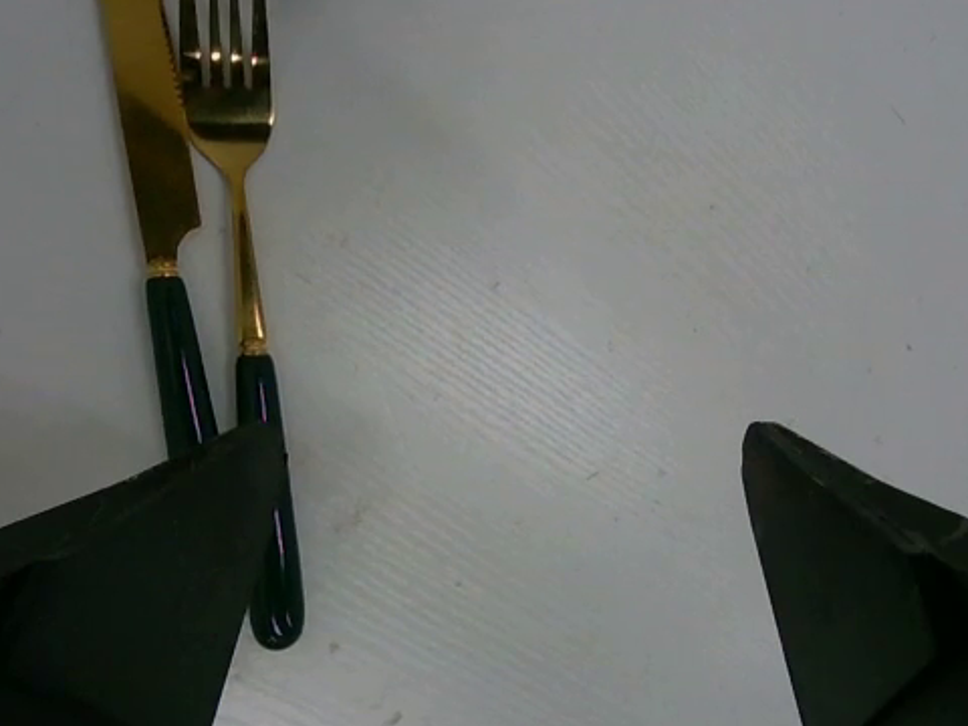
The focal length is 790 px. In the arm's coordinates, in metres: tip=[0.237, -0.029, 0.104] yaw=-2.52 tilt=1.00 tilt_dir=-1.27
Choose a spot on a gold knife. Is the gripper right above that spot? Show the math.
Gold knife: pixel (142, 101)
Where the gripper would land: (383, 419)
Offset right in the image ≈ -0.067 m
Offset up in the image ≈ 0.086 m
Image right, in the arm's axes = (cos(yaw), sin(yaw)) = (cos(-2.52), sin(-2.52)) = (-0.813, -0.582)
Image up, in the arm's axes = (-sin(yaw), cos(yaw)) = (0.582, -0.813)
Move = offset right × image right + offset up × image up = -0.067 × (-0.813, -0.582) + 0.086 × (0.582, -0.813) = (0.105, -0.031) m
New position = tip + move = (0.237, -0.029) + (0.105, -0.031) = (0.342, -0.060) m
Distance to move = √(0.105² + (-0.031)²) = 0.109 m
Lined up (within 0.02 m)? 0.109 ≥ 0.02, so no
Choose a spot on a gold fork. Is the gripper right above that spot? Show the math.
Gold fork: pixel (230, 122)
Where the gripper would land: (383, 419)
Offset right in the image ≈ -0.045 m
Offset up in the image ≈ 0.084 m
Image right, in the arm's axes = (cos(yaw), sin(yaw)) = (cos(-2.52), sin(-2.52)) = (-0.813, -0.582)
Image up, in the arm's axes = (-sin(yaw), cos(yaw)) = (0.582, -0.813)
Move = offset right × image right + offset up × image up = -0.045 × (-0.813, -0.582) + 0.084 × (0.582, -0.813) = (0.085, -0.042) m
New position = tip + move = (0.237, -0.029) + (0.085, -0.042) = (0.322, -0.071) m
Distance to move = √(0.085² + (-0.042)²) = 0.095 m
Lined up (within 0.02 m)? 0.095 ≥ 0.02, so no
